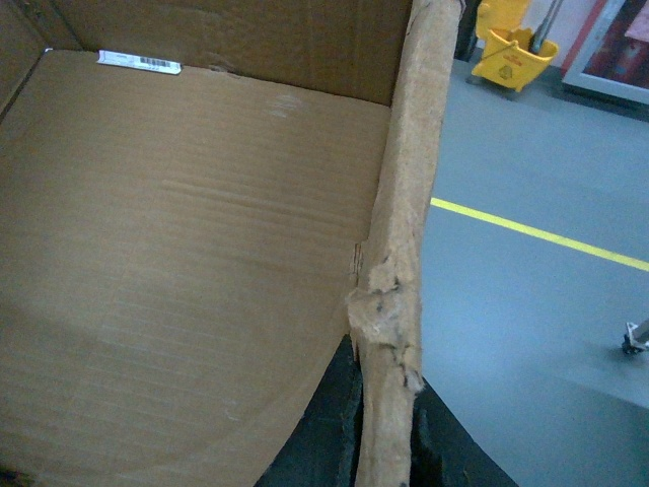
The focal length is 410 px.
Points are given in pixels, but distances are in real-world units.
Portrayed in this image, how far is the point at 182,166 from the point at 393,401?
0.254 m

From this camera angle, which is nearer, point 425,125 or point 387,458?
point 387,458

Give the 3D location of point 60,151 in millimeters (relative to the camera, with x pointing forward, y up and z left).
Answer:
(286, 70, 191)

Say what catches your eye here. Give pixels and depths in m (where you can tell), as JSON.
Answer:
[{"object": "yellow mop bucket", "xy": [512, 37]}, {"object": "white barcode sticker", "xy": [140, 62], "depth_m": 0.313}]

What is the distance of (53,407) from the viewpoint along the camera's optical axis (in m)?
0.223

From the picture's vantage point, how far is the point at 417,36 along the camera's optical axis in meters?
0.132

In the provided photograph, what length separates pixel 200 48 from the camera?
29.5 cm

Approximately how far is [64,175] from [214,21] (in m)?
0.147

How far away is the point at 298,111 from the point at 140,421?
22.5 centimetres

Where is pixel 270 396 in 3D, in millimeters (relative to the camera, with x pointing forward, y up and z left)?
(226, -81, 34)

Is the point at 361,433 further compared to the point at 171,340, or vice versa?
the point at 171,340

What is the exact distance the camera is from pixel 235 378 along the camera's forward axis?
0.229 meters

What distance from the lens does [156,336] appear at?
0.237m

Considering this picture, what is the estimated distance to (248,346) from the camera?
0.235 metres

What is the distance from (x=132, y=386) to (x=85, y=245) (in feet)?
0.318

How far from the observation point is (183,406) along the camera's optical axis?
0.223 meters

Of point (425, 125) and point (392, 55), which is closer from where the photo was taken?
point (425, 125)

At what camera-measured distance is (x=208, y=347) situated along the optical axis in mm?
235
